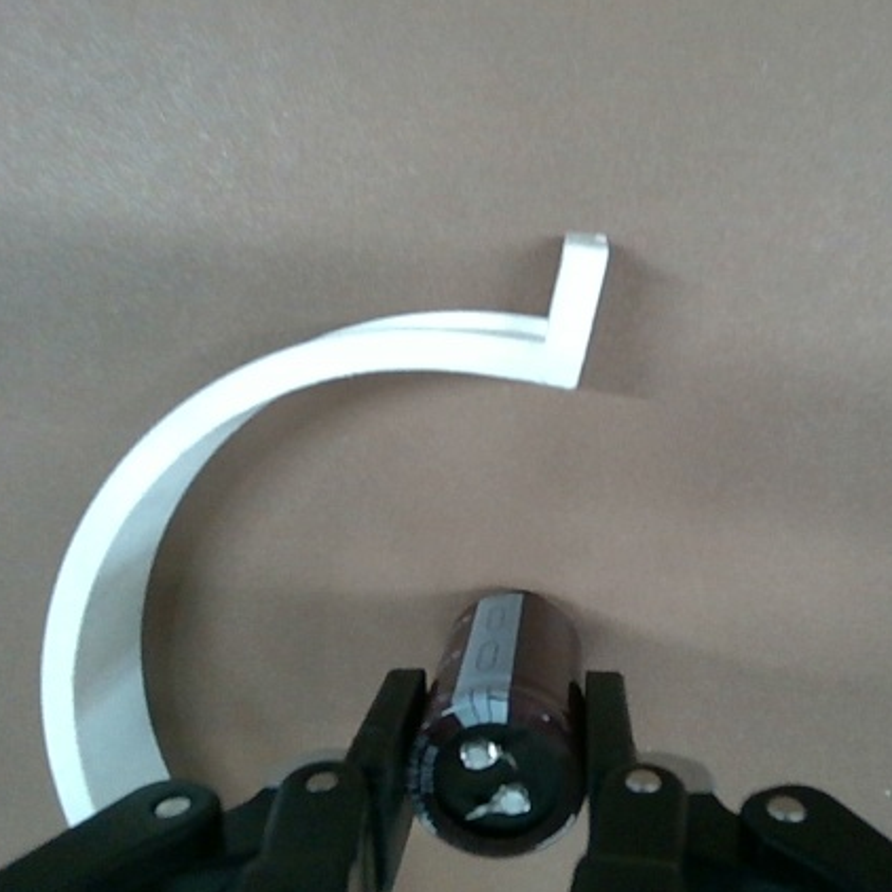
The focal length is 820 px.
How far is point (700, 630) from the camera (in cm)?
17.4
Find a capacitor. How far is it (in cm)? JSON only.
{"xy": [497, 753], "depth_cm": 13.2}
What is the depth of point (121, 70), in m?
0.158
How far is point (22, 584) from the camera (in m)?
0.178
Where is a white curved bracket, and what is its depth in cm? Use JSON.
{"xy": [94, 700], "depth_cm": 16.3}
